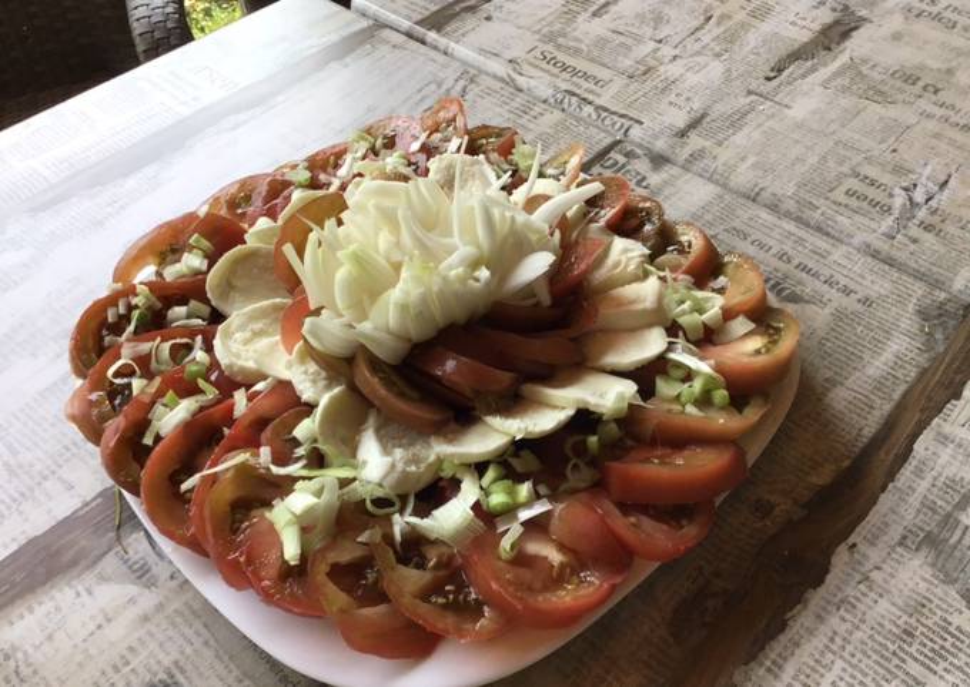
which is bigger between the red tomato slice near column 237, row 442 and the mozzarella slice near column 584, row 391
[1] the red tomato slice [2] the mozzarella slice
[1] the red tomato slice
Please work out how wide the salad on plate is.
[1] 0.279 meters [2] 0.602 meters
[1] 0.279 meters
